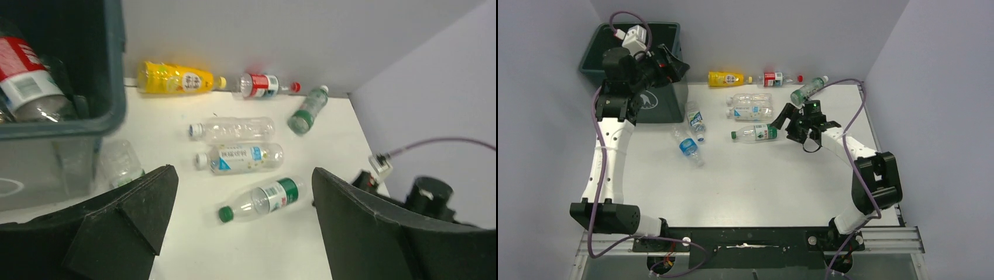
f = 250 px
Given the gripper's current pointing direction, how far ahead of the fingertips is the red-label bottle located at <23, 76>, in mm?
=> 179
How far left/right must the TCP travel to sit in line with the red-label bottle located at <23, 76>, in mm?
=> 284 left
